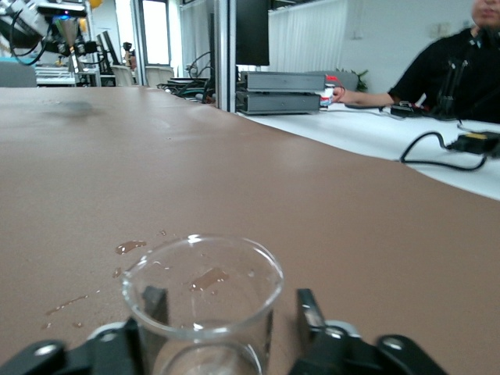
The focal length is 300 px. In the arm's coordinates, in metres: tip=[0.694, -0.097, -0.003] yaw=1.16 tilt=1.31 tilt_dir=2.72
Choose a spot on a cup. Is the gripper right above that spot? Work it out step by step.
Cup: pixel (201, 293)
Going straight down, the gripper lands at: (231, 305)
Error right in the image ~ -0.017 m
Error up in the image ~ 0.006 m
Image right, in the arm's axes = (cos(yaw), sin(yaw)) = (cos(1.16), sin(1.16)) = (0.399, 0.917)
Image up, in the arm's axes = (-sin(yaw), cos(yaw)) = (-0.917, 0.399)
Move = error right * image right + error up * image up = -0.017 * (0.399, 0.917) + 0.006 * (-0.917, 0.399) = (-0.012, -0.013) m
Goal = tip + move = (0.694, -0.097) + (-0.012, -0.013) = (0.682, -0.110) m
Length of the move = sqrt((-0.012)**2 + (-0.013)**2) = 0.018 m
Lined up (within 0.02 m)? 0.018 < 0.02, so yes
